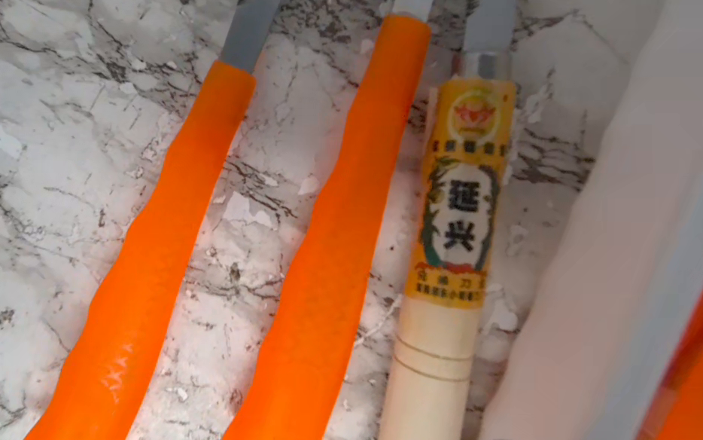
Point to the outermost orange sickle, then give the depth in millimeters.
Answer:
(140, 272), 155 millimeters

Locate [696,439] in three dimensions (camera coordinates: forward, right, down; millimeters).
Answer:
(168, 89, 54)

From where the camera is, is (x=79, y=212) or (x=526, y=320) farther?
(x=526, y=320)

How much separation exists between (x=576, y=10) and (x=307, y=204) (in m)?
0.103

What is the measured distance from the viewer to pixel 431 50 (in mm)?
177

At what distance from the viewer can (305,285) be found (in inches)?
6.49

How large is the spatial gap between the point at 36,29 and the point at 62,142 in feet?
0.124

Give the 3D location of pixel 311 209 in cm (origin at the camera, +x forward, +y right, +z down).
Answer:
(17.7, -1.5, -0.4)

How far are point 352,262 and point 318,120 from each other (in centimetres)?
4.6

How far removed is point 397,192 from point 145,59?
0.316ft

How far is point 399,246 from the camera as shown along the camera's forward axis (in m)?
0.185

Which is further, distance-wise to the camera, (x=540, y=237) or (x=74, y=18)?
(x=540, y=237)

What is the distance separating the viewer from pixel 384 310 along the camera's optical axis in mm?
187

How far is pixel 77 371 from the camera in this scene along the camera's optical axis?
0.507 feet

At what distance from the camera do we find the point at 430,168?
17.0 centimetres

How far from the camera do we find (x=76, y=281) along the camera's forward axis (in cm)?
16.6

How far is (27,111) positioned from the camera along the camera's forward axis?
0.509 ft

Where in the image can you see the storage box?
[671,115]
